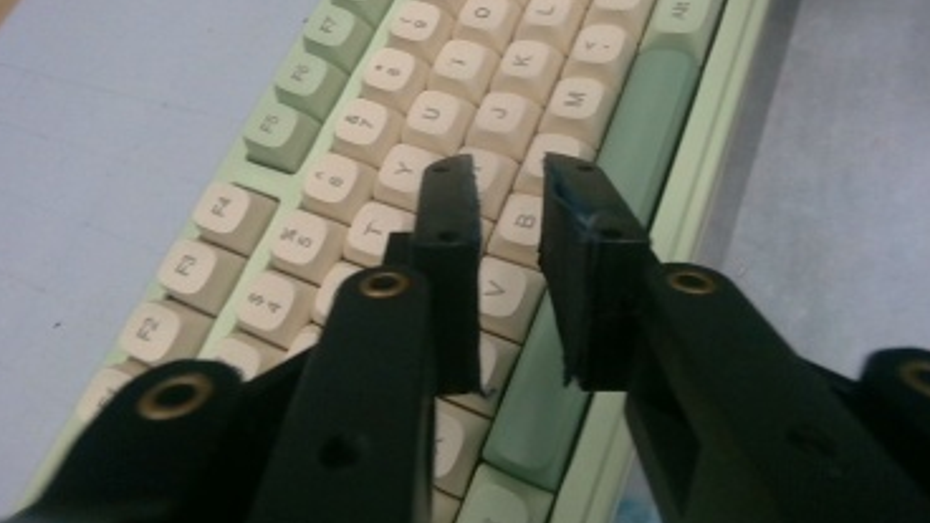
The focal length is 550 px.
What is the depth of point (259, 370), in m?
0.136
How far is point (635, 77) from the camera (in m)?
0.149
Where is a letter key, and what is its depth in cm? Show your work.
Pixel: (451, 74)
Edges: (435, 59), (489, 81)
Span in pixels = sqrt((489 - 435)^2 + (81 - 59)^2) = 58 px
Real span: about 1.7 cm
Depth = focal length * real span / span in pixels = 550 * 1.7 / 58 = 16.1 cm
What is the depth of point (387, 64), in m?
0.165
